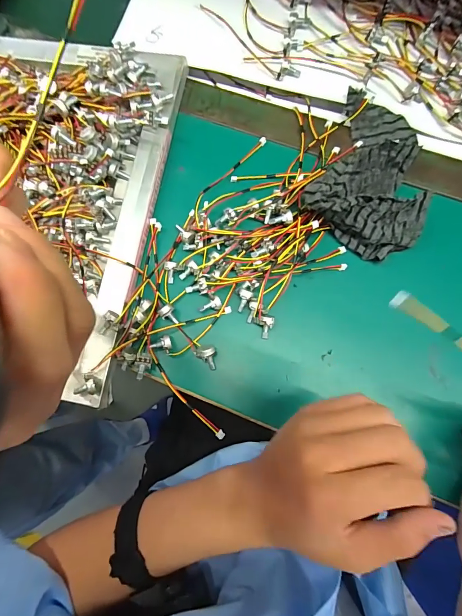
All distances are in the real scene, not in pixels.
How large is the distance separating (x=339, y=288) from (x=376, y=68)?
10.30 inches

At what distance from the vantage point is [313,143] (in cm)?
39.7

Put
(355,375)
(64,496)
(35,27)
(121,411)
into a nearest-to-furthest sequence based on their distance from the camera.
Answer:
(355,375)
(35,27)
(64,496)
(121,411)

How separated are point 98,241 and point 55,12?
1.232 feet

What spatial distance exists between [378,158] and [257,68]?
7.70 inches

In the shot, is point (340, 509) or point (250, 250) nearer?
point (340, 509)

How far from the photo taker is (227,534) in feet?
0.784

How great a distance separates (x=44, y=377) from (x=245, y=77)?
0.458 metres

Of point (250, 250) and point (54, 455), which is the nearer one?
point (250, 250)

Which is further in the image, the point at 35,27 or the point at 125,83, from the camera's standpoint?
the point at 35,27

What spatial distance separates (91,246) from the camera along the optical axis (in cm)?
37.6

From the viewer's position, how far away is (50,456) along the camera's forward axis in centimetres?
64.5

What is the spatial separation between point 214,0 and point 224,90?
120mm

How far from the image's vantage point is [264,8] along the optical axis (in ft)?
1.416

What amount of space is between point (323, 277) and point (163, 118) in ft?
0.825

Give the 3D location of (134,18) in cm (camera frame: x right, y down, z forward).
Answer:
(-12.5, -37.6, 44.7)

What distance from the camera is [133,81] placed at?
0.398m

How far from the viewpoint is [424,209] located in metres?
0.346

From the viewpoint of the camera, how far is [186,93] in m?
0.427

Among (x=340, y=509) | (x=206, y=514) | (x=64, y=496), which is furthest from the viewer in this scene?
(x=64, y=496)

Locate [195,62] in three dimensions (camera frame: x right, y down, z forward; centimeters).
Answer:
(-4.5, -30.9, 43.3)

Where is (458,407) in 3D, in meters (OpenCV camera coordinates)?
(0.225, 0.099, 0.340)

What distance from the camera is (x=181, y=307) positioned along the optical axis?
373 mm
